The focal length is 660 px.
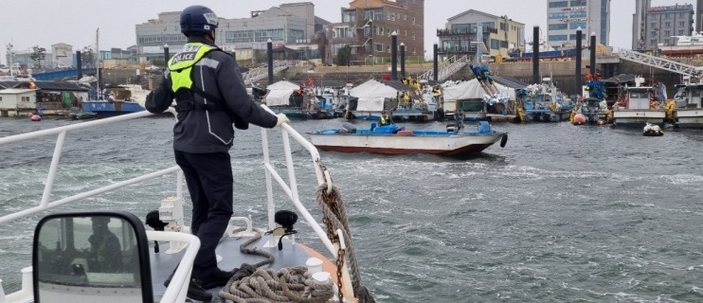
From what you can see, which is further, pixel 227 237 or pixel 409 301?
pixel 409 301

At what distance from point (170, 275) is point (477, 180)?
15.0 m

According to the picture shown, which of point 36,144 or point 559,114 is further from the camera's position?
point 559,114

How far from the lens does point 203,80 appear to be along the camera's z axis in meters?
3.46

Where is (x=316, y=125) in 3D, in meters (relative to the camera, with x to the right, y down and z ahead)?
(-2.17, -1.64, 41.38)

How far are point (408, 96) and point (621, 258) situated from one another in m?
38.5

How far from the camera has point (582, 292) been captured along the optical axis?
8211 millimetres

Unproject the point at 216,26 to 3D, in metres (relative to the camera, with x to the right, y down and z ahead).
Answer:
(-0.77, -0.71, 3.74)

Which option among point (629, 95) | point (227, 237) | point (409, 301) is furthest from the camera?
point (629, 95)

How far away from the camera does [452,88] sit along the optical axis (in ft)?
141

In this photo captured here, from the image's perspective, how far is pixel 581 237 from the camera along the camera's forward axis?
10977 mm

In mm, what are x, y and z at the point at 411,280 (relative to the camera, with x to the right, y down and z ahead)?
(786, 1690, 8609)

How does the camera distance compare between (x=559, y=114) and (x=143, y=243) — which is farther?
(x=559, y=114)

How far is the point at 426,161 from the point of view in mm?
22609

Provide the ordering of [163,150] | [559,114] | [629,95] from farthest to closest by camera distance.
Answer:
[559,114] > [629,95] > [163,150]

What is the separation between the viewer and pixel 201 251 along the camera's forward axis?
357cm

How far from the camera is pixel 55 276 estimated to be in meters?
2.38

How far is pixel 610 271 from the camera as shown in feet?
29.6

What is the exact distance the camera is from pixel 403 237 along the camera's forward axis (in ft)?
36.8

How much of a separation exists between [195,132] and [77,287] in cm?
129

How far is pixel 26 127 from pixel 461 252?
122 ft

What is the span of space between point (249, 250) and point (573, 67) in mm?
61880

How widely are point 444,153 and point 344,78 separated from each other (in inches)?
2020
